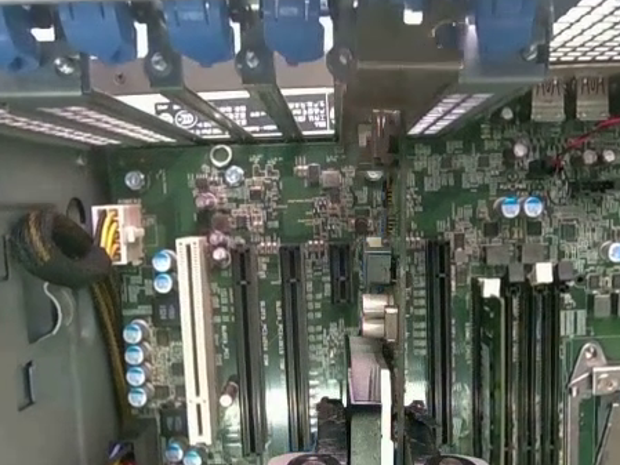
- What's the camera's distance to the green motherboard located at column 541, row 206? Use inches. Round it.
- approx. 9 in
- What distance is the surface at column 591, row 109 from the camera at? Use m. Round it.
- approx. 0.21 m
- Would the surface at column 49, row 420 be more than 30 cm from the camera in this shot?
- no
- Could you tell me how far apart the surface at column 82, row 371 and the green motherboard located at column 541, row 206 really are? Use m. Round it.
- approx. 0.20 m
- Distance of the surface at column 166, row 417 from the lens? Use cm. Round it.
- approx. 23 cm
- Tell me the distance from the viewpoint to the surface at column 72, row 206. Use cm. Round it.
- approx. 22 cm
